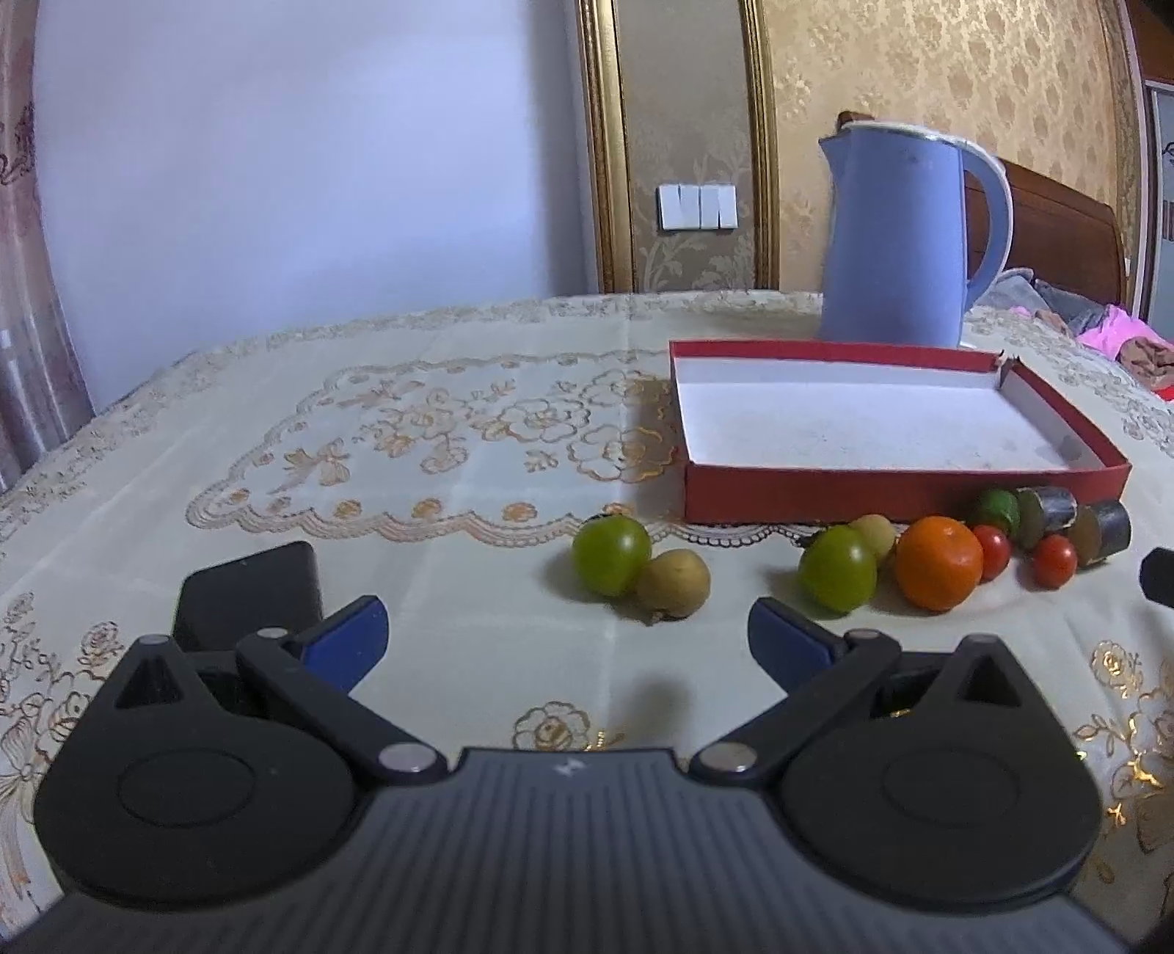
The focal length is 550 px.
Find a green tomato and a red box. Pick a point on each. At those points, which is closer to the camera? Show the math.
Green tomato: pixel (613, 548), depth: about 22.0 cm
Red box: pixel (792, 432), depth: about 33.7 cm
Comparison: 22.0 < 33.7
Closer to the camera: green tomato
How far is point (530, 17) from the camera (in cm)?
81.8
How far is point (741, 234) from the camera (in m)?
1.04
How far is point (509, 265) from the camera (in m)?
1.06
